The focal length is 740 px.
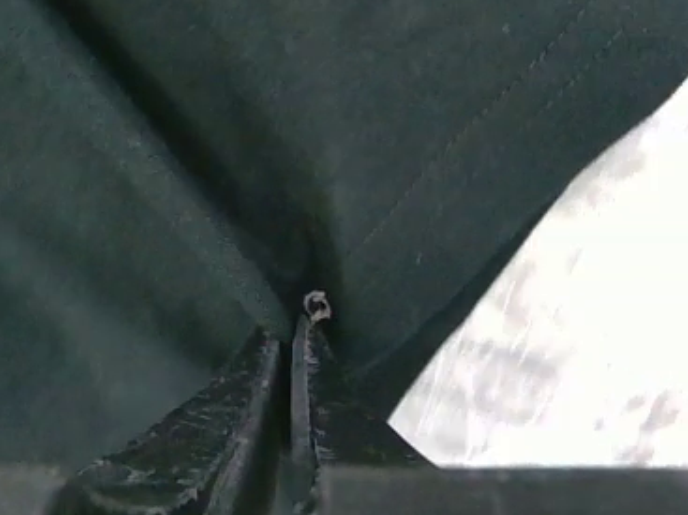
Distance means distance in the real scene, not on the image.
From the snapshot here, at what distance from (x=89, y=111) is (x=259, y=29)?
3.6 cm

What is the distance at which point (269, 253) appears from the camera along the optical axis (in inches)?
5.82

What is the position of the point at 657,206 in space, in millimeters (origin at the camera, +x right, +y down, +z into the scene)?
(62, -10, 149)

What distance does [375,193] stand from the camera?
142mm

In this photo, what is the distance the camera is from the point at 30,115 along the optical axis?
141 mm

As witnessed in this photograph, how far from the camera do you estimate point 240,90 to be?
137 mm

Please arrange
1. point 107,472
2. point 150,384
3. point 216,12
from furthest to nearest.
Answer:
point 150,384
point 216,12
point 107,472

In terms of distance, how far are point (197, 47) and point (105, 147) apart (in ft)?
0.087

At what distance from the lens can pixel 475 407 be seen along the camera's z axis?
165mm

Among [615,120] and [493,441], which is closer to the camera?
[615,120]

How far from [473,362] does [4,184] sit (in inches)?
4.10

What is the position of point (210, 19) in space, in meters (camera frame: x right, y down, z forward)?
(-0.024, -0.043, 0.133)

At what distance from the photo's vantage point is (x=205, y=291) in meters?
0.151

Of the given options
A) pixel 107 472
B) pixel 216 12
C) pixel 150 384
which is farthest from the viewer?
pixel 150 384

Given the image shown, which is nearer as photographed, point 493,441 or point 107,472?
point 107,472

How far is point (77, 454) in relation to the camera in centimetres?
16.4

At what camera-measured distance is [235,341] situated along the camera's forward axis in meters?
0.153

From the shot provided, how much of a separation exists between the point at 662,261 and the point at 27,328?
134 millimetres

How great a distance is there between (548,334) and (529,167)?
0.125ft

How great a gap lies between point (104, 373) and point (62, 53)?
0.067 meters

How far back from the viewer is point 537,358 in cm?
16.1

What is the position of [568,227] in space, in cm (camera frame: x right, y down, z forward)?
(4.5, -0.6, 15.0)
